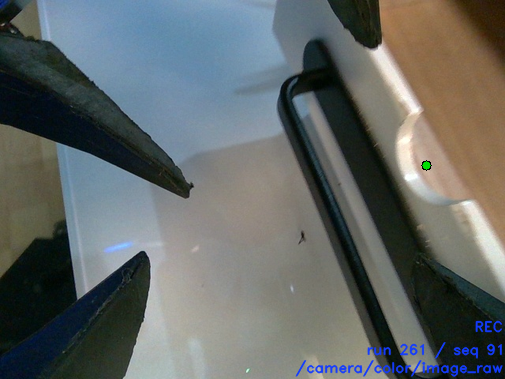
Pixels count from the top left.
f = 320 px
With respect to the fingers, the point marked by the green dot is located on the right.
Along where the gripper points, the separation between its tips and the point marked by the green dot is 11 centimeters.
